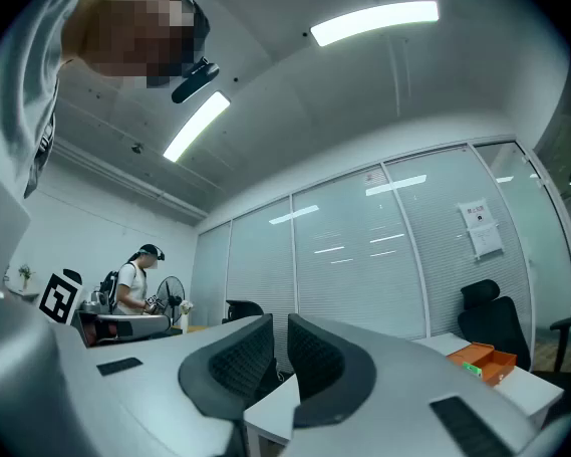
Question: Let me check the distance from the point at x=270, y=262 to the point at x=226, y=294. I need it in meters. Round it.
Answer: 1.0 m

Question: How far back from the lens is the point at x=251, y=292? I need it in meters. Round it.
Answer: 1.9 m

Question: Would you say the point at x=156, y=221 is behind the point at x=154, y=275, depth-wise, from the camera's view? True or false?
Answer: true

